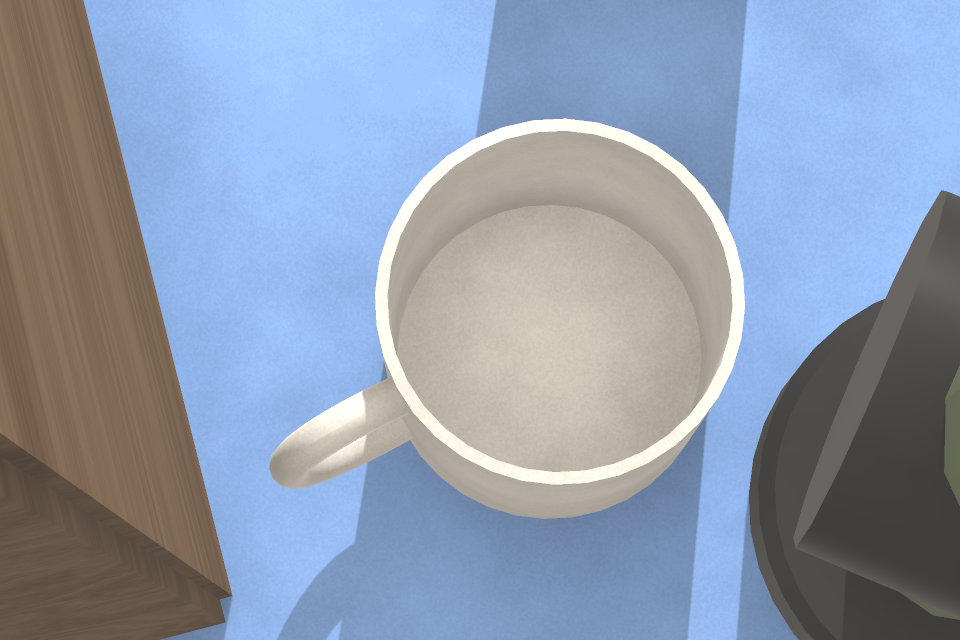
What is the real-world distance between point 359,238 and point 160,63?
7.4 cm

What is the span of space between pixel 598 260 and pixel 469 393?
0.051 metres

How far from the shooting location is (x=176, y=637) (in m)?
0.830

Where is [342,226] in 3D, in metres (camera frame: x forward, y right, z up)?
(0.846, -0.038, 0.026)

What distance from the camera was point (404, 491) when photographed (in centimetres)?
83.6

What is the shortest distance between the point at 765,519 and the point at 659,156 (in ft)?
0.371

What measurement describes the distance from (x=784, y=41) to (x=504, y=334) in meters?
0.113

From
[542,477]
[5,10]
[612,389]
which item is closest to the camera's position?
[5,10]

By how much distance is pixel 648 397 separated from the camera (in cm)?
83.5

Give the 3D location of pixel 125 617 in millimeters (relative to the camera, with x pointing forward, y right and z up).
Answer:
(720, -83, -69)

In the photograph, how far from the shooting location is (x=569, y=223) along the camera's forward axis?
2.763 feet

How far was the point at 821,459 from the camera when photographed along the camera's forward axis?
0.715 metres

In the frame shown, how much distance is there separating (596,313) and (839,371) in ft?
0.236

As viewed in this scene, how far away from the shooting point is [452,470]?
788 millimetres

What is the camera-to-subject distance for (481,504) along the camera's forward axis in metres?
0.835

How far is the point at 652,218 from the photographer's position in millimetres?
809

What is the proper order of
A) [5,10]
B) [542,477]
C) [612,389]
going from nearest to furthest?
[5,10] → [542,477] → [612,389]

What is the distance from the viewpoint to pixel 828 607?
797mm

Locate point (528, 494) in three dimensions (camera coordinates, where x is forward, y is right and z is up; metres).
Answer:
(0.767, 0.012, -0.043)

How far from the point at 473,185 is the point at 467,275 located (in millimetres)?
60

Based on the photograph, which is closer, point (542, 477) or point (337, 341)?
point (542, 477)

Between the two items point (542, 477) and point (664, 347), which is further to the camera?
point (664, 347)
